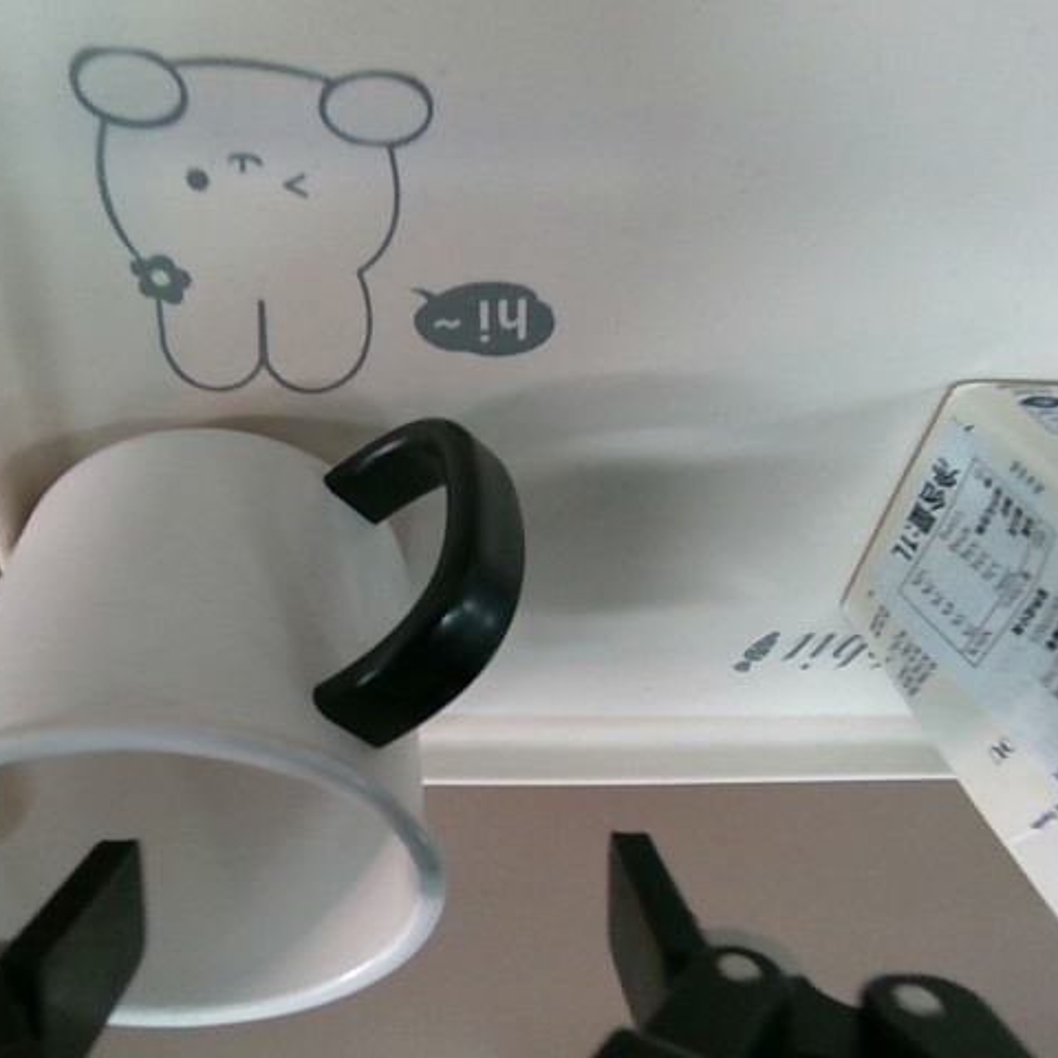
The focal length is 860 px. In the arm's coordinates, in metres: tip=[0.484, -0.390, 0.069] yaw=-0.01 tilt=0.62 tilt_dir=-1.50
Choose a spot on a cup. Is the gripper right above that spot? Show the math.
Cup: pixel (162, 728)
Where the gripper would land: (381, 860)
Error right in the image ≈ -0.027 m
Error up in the image ≈ 0.062 m
Image right, in the arm's axes = (cos(yaw), sin(yaw)) = (cos(-0.01), sin(-0.01)) = (1.000, -0.010)
Image up, in the arm's axes = (-sin(yaw), cos(yaw)) = (0.010, 1.000)
Move = error right · image right + error up · image up = -0.027 · (1.000, -0.010) + 0.062 · (0.010, 1.000) = (-0.026, 0.062) m
New position = tip + move = (0.484, -0.390) + (-0.026, 0.062) = (0.458, -0.328) m
Length of the move = √((-0.026)² + 0.062²) = 0.067 m
Lined up (within 0.02 m)? 0.067 ≥ 0.02, so no
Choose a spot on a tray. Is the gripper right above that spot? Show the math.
Tray: pixel (781, 199)
Where the gripper would land: (381, 860)
Error right in the image ≈ 0.082 m
Error up in the image ≈ 0.098 m
Image right, in the arm's axes = (cos(yaw), sin(yaw)) = (cos(-0.01), sin(-0.01)) = (1.000, -0.010)
Image up, in the arm's axes = (-sin(yaw), cos(yaw)) = (0.010, 1.000)
Move = error right · image right + error up · image up = 0.082 · (1.000, -0.010) + 0.098 · (0.010, 1.000) = (0.083, 0.097) m
New position = tip + move = (0.484, -0.390) + (0.083, 0.097) = (0.567, -0.293) m
Length of the move = √(0.083² + 0.097²) = 0.128 m
Lined up (within 0.02 m)? 0.128 ≥ 0.02, so no
